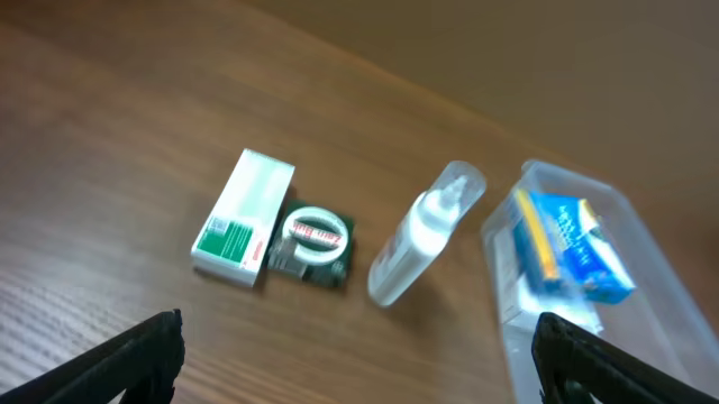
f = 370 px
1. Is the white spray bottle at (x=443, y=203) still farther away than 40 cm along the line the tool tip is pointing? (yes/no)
No
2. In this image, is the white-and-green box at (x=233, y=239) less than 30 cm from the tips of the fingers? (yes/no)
Yes
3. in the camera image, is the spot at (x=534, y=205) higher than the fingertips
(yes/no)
Yes
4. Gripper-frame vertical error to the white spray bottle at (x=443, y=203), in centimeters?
down by 3.6
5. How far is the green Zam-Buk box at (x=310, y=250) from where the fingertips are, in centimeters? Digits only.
20.8
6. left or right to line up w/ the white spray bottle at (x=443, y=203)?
right
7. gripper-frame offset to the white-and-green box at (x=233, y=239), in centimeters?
left by 9.7, down by 7.6, forward by 16.7
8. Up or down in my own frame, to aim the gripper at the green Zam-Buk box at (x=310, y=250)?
down
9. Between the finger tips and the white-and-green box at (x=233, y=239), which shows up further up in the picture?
The white-and-green box at (x=233, y=239)
